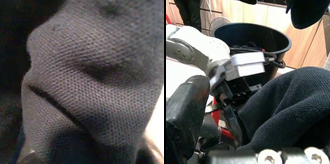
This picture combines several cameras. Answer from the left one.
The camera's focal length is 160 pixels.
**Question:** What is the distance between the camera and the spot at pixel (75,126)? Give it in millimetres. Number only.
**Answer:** 57

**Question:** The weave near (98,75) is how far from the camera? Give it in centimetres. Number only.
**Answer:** 5.6

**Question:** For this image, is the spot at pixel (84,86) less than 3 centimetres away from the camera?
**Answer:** No

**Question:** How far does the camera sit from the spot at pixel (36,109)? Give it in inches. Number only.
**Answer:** 2.3

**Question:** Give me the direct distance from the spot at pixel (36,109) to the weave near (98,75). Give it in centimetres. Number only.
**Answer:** 2.7

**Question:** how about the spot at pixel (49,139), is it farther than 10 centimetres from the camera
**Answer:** No

